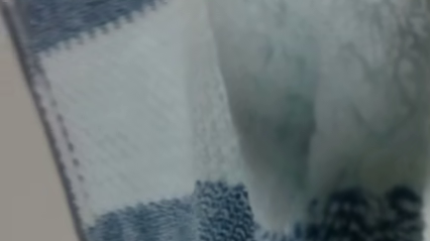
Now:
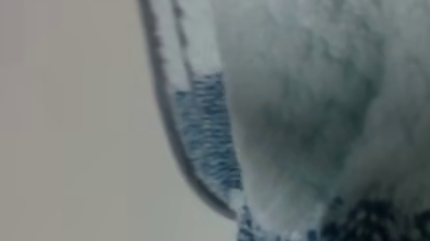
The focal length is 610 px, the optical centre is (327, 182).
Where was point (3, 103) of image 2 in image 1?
out of view
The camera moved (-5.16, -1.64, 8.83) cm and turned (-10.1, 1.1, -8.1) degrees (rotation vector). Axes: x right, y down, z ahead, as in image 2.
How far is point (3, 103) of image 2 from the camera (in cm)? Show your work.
In image 1: out of view, so can't triangulate
Depth ≈ 28.7 cm
